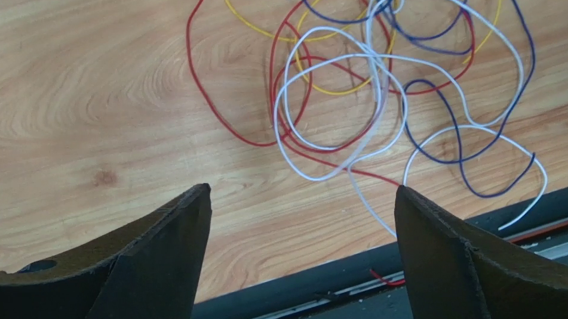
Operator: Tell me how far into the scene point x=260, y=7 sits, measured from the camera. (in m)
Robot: Around 0.269 m.
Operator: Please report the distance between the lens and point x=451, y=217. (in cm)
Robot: Around 10.9 cm.
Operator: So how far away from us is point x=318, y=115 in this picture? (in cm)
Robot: Around 28.6 cm.
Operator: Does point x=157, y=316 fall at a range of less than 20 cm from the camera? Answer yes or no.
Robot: Yes.
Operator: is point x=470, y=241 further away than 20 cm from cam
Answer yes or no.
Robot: No.
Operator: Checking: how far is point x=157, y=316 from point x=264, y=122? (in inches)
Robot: Around 7.8 in.
